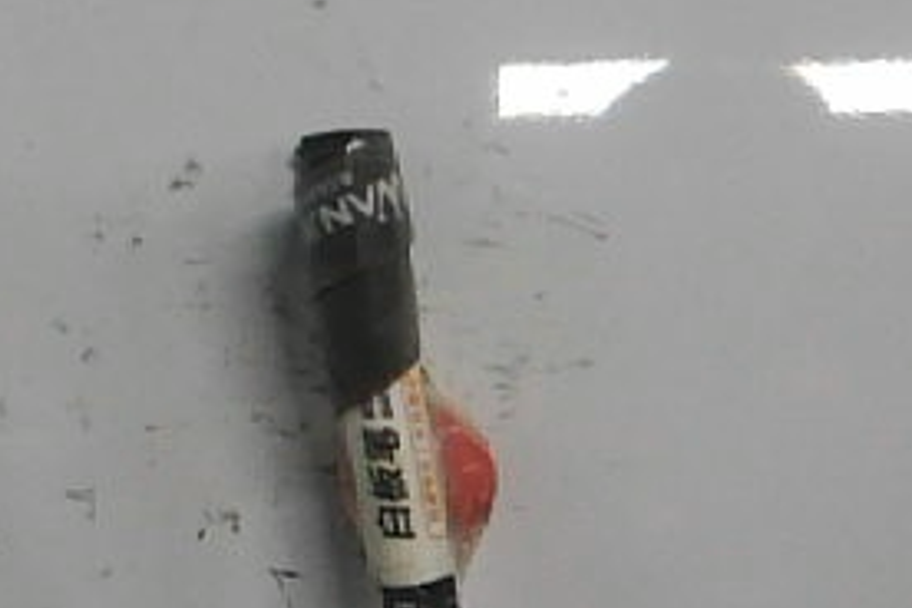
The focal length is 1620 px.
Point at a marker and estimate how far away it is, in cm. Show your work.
Position in the image: (348, 186)
Edge pixels: (355, 510), (443, 495)
Apparent size = √((443 − 355)² + (510 − 495)²) = 89 px
Physical size ≈ 1.6 cm
Distance from the camera = focal length × physical size ÷ apparent size = 1620 × 1.6 ÷ 89 = 29.1 cm
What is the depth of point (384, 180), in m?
0.283
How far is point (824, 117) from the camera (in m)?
0.305
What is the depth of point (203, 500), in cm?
31.8
